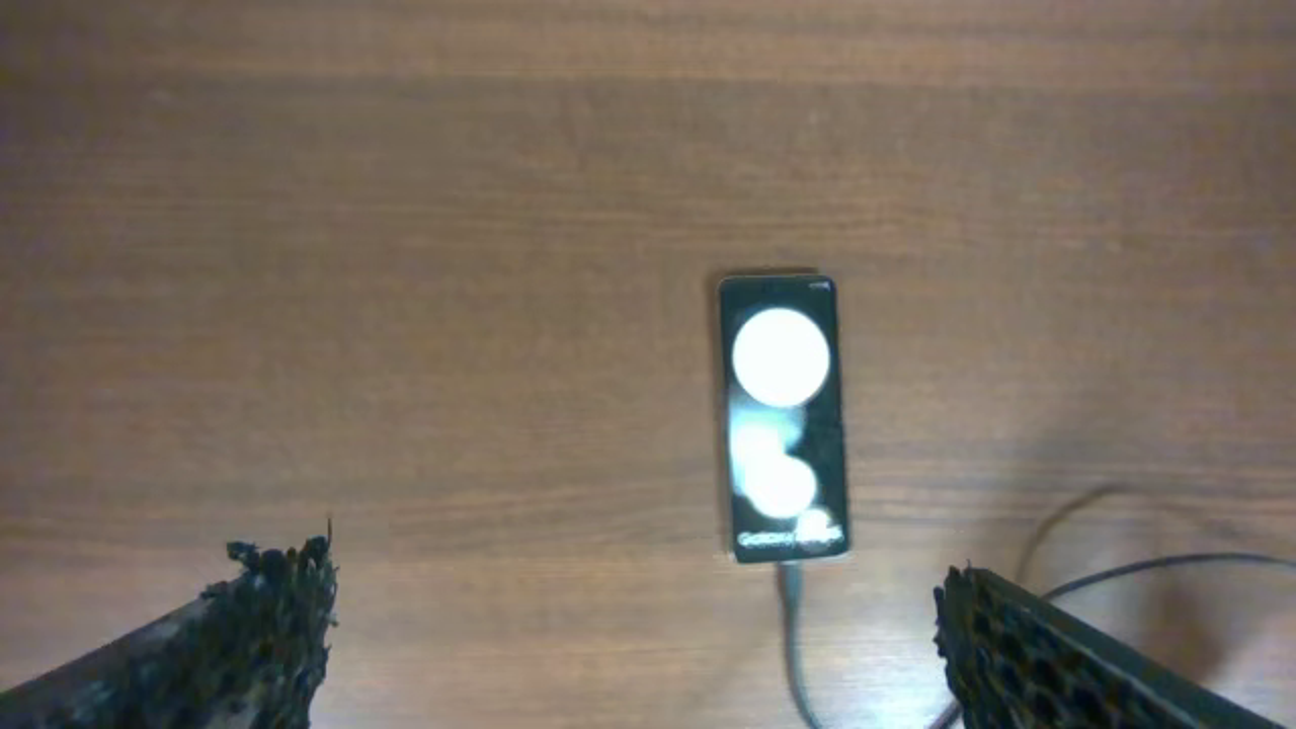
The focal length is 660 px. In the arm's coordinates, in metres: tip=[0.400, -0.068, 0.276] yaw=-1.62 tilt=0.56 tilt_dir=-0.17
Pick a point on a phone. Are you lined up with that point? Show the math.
Phone: pixel (784, 436)
Where the gripper would land: (608, 471)
Offset right in the image ≈ 0.101 m
Offset up in the image ≈ 0.021 m
Image right, in the arm's axes = (cos(yaw), sin(yaw)) = (cos(-1.62), sin(-1.62)) = (-0.049, -0.999)
Image up, in the arm's axes = (-sin(yaw), cos(yaw)) = (0.999, -0.049)
Move = offset right * image right + offset up * image up = 0.101 * (-0.049, -0.999) + 0.021 * (0.999, -0.049) = (0.016, -0.102) m
Target = tip + move = (0.400, -0.068) + (0.016, -0.102) = (0.416, -0.170) m
Distance to move = sqrt(0.016^2 + (-0.102)^2) = 0.103 m
Lined up (within 0.02 m)? 0.103 >= 0.02, so no
